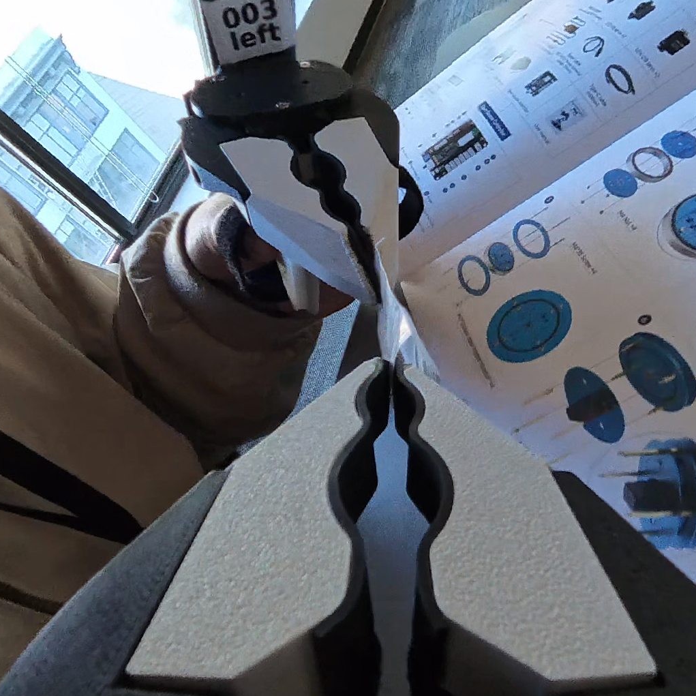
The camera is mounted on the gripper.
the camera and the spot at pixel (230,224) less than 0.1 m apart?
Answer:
no
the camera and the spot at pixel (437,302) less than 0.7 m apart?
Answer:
yes
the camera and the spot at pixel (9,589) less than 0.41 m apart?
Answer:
yes
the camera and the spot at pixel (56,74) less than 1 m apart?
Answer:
no
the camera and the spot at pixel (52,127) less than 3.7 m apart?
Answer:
yes
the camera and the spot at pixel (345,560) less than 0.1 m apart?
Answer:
yes
